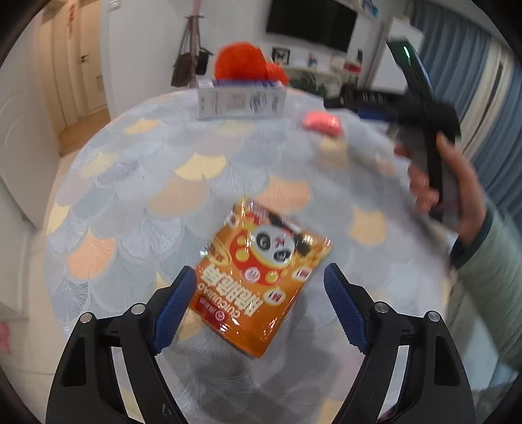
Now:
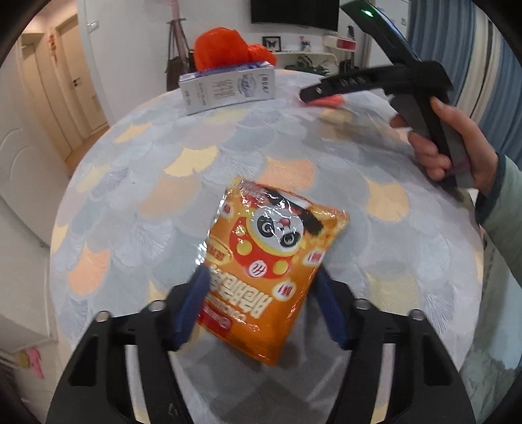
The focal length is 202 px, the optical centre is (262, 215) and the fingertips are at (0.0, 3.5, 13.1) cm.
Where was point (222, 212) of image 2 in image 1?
[229, 222]
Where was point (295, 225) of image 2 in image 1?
[288, 244]
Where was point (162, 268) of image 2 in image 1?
[170, 262]
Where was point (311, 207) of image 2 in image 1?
[302, 233]
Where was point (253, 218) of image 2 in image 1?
[253, 232]
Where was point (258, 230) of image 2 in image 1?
[256, 243]
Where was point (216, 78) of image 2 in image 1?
[232, 90]
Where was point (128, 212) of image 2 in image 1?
[136, 205]
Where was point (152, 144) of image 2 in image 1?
[163, 143]
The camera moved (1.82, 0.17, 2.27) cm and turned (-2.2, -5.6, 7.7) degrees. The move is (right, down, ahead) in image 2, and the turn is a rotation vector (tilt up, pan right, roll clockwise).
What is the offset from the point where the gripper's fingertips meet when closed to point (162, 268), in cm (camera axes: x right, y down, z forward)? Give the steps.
In image 1: (170, 262)
Lens distortion: too large to triangulate
Depth by eye ≈ 12.7 cm
Right of the camera ≈ -7.1 cm
Down from the camera ≈ 3.7 cm
From the fingertips = (right, down, depth) − fingertips = (-7.1, 3.7, 12.7) − (0.0, 3.5, 13.1) = (-7.1, 0.2, -0.4) cm
Between the fingers? no
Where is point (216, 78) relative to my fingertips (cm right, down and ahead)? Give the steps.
In image 1: (232, 90)
Lens distortion: too large to triangulate
Depth by eye ≈ 22.0 cm
Right of the camera ≈ -6.1 cm
Down from the camera ≈ -18.6 cm
From the fingertips = (right, down, depth) − fingertips = (-6.1, -18.6, 22.0) − (0.0, 3.5, 13.1) = (-6.1, -22.1, 8.9) cm
Between the fingers? no
